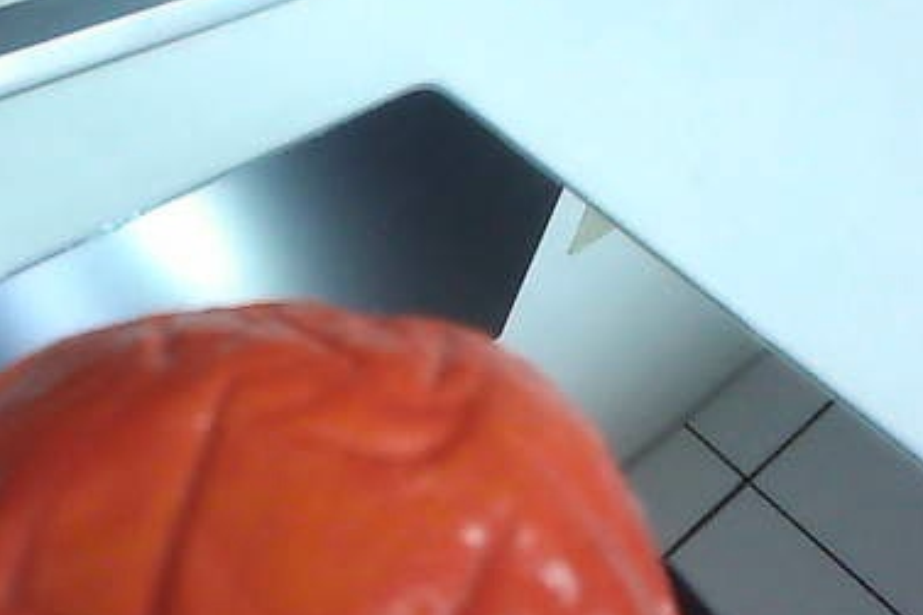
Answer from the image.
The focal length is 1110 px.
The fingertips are 63 mm off the table.
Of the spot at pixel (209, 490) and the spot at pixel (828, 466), the spot at pixel (209, 490) is higher.
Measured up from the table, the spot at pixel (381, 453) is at 92 mm.
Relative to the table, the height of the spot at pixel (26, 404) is 86 mm.
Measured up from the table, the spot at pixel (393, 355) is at 89 mm.
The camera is 156 mm above the table.
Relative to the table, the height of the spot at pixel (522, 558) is 90 mm.
